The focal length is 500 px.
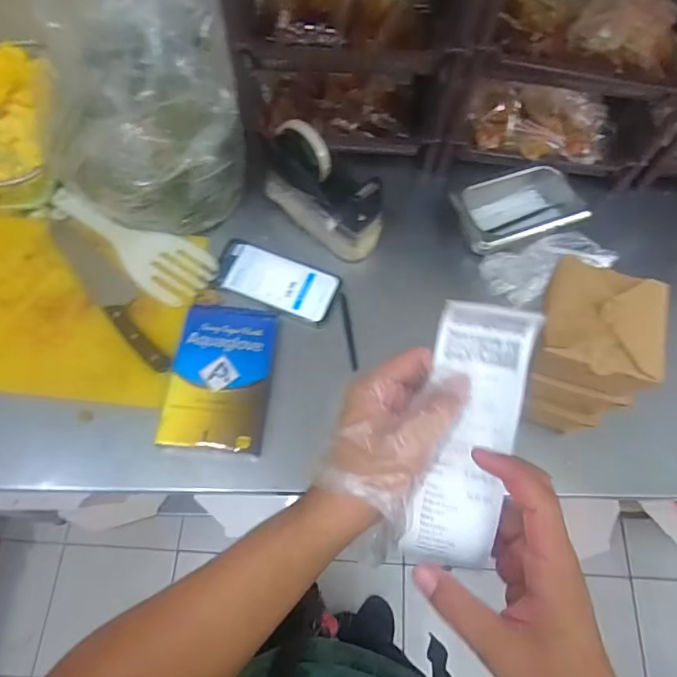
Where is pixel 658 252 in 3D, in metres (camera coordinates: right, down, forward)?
(0.479, -0.130, 0.743)

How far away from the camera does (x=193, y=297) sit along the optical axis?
63.4cm

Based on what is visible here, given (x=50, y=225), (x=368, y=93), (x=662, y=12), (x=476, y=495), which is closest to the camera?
(x=476, y=495)

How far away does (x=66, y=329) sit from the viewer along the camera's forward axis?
2.158ft

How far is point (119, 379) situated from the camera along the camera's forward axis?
2.171 ft

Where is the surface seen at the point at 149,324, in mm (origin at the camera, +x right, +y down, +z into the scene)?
(-244, -18, 638)

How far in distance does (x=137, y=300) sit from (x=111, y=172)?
15.7 cm

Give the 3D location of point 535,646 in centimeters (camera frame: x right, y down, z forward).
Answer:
(10.1, 15.8, 25.4)

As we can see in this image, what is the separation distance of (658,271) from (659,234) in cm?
5.5

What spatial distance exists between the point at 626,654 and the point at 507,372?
1314 mm

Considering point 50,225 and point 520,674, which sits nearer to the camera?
point 520,674

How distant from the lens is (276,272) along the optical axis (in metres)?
0.663

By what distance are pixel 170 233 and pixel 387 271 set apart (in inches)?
14.07

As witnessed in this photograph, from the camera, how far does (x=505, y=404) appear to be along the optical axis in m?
0.307

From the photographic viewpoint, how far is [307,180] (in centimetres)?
62.8

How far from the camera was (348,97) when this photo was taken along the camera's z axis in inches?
29.32

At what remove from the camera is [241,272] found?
2.160ft

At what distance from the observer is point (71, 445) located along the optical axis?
645 mm

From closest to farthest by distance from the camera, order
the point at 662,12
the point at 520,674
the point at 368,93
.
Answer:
the point at 520,674
the point at 662,12
the point at 368,93

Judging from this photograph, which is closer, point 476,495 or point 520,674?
point 520,674

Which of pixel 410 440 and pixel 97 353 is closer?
pixel 410 440

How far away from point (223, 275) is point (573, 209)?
19.11 inches

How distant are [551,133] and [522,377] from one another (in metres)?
0.545
